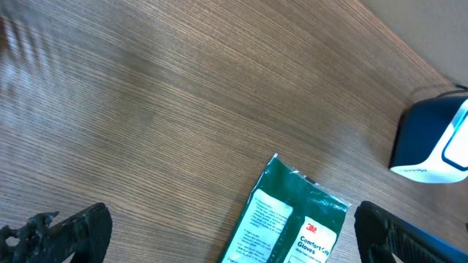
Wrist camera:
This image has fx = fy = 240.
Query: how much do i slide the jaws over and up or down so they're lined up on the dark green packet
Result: right by 6.4 cm / down by 14.2 cm
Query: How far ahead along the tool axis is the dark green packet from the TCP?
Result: approx. 12.9 cm
